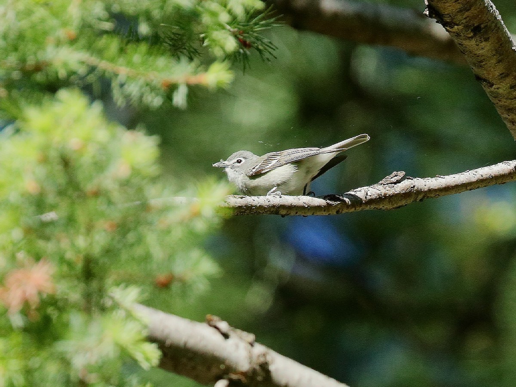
**Question:** Which is closer to the camera if you compare the gray bird seen at (x=284, y=168) and the conifer branch seen at (x=143, y=74)?
**Answer:** The conifer branch, I think.

**Question:** In this image, is the gray bird seen at (x=284, y=168) narrower than 80 millimetres?
**Answer:** Yes

